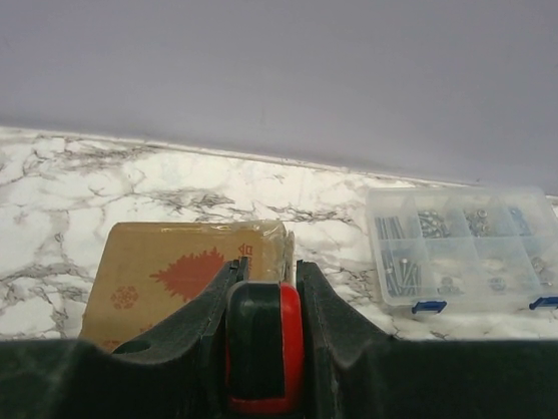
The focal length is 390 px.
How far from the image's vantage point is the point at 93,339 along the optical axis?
25.8 cm

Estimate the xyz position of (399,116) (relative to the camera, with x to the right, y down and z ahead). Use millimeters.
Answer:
(137, -105, 444)

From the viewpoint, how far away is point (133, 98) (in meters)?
0.499

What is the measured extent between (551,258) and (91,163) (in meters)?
0.549

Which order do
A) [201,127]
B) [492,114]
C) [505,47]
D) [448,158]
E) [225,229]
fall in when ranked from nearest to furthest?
1. [225,229]
2. [505,47]
3. [492,114]
4. [448,158]
5. [201,127]

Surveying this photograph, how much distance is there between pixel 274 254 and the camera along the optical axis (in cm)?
29.7

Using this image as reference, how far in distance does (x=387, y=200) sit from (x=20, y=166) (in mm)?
468

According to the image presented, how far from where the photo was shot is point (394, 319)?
389 mm

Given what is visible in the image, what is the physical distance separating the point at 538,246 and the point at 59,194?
54.9cm

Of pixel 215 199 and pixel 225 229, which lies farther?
pixel 215 199

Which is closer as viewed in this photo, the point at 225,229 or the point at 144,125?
the point at 225,229

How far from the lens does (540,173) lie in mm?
469

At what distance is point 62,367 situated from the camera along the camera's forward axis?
3.6cm

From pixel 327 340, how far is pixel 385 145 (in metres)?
0.437

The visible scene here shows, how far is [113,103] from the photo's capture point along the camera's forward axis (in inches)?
20.15

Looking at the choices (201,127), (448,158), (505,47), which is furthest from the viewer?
(201,127)

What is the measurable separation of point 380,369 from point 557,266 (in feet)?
1.430

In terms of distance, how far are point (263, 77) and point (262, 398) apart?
39.7cm

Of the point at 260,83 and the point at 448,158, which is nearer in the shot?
the point at 260,83

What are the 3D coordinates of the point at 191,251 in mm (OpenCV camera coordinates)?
(-65, 31, 297)

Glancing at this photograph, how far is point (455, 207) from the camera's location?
0.421 m

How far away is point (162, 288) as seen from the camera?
0.279 m

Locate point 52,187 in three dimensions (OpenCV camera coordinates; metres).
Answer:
(-0.283, -0.027, 0.498)
